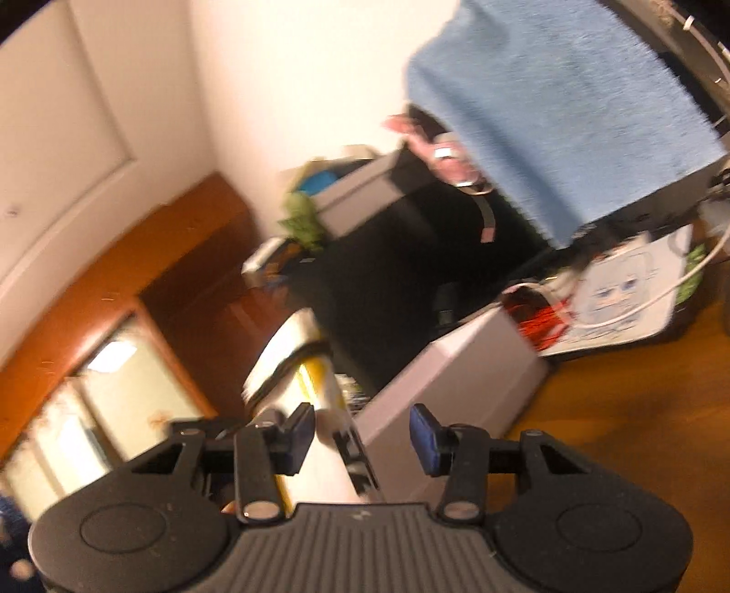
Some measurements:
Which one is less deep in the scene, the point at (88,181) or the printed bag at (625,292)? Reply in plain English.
Comparing how far the point at (88,181) and the printed bag at (625,292) are from the camera, the nearer is the printed bag at (625,292).
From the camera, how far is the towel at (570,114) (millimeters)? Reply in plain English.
Looking through the camera, the towel at (570,114) is about 299 mm away.
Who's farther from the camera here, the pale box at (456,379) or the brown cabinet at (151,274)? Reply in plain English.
Comparing the pale box at (456,379) with the brown cabinet at (151,274), the object at greater depth is the brown cabinet.
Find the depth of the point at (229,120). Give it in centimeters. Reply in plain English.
From the lens, the point at (229,120) is about 143.1 cm away.
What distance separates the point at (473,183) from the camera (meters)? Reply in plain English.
From the lens, the point at (473,183) is about 0.489 m away.
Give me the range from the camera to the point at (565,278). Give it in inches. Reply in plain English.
Measured from the camera, the point at (565,278) is 20.0 in away.
